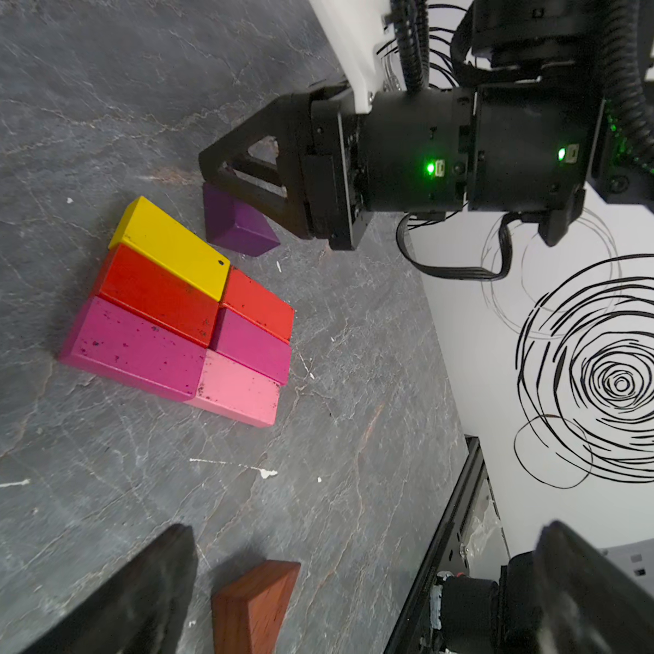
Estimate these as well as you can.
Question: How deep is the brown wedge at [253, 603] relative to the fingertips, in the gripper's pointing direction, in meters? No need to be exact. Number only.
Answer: 0.05

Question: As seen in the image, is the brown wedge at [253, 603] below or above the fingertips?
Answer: below

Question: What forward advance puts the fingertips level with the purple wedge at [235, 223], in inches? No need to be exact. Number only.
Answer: 7

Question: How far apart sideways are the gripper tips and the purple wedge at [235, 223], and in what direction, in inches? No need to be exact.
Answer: 3 left

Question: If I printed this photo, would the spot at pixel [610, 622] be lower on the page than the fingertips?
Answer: yes

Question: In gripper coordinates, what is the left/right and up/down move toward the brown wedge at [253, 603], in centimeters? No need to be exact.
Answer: 6 left, 11 down

